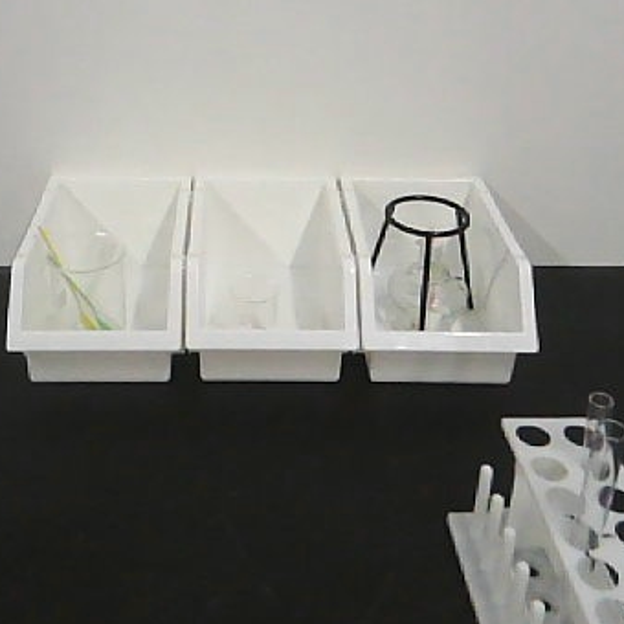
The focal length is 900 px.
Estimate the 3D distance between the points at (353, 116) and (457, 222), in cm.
16.2
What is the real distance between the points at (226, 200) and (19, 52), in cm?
27.2
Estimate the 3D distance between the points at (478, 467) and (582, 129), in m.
0.464
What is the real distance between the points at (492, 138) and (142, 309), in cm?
42.1
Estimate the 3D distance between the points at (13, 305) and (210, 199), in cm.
26.5
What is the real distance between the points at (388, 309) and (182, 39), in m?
0.352
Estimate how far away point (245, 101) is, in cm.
96.6
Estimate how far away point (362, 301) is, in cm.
81.8
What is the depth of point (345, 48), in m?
0.939
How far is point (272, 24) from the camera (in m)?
0.930
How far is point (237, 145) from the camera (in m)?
0.987
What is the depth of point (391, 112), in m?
0.967
